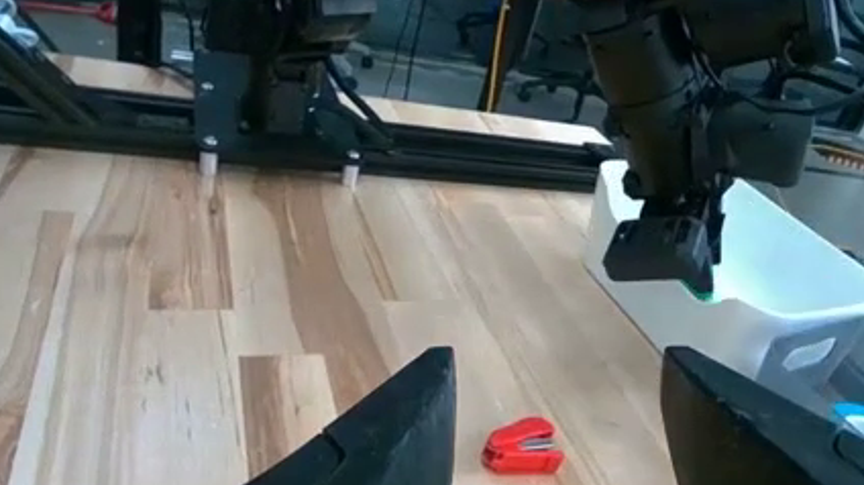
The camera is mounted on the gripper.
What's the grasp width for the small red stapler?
About 2.7 centimeters.
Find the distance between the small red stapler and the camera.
About 33.2 centimeters.
